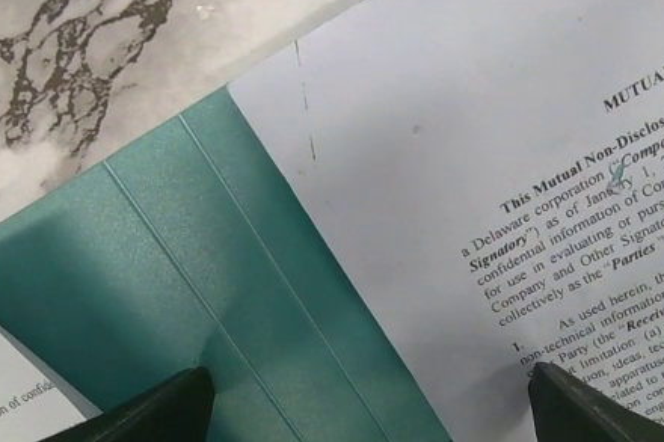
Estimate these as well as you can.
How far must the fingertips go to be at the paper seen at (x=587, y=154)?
7.4cm
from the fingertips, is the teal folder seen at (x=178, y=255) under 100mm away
yes
